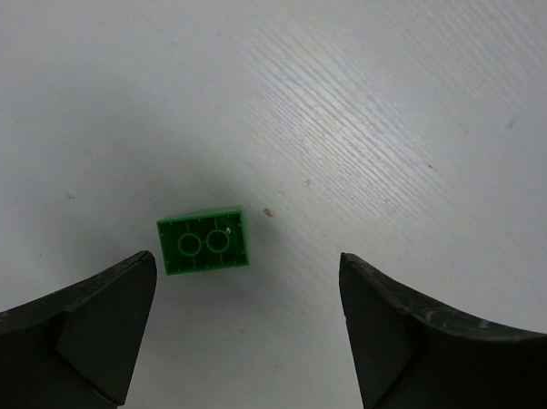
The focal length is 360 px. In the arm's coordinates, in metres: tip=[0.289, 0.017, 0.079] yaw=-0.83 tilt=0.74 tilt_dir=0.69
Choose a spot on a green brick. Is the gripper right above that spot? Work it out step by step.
Green brick: at (199, 242)
Going straight down, the gripper lands at: (245, 237)
Error right in the image: about -0.025 m
Error up in the image: about -0.003 m
Image right, in the arm's axes = (cos(yaw), sin(yaw)) = (cos(-0.83), sin(-0.83)) = (0.675, -0.738)
Image up, in the arm's axes = (-sin(yaw), cos(yaw)) = (0.738, 0.675)
Move = error right * image right + error up * image up = -0.025 * (0.675, -0.738) + (-0.003) * (0.738, 0.675) = (-0.019, 0.016) m
New position = tip + move = (0.289, 0.017) + (-0.019, 0.016) = (0.270, 0.033) m
Distance to move = sqrt((-0.019)^2 + 0.016^2) = 0.025 m
Lined up (within 0.02 m)? 0.025 >= 0.02, so no
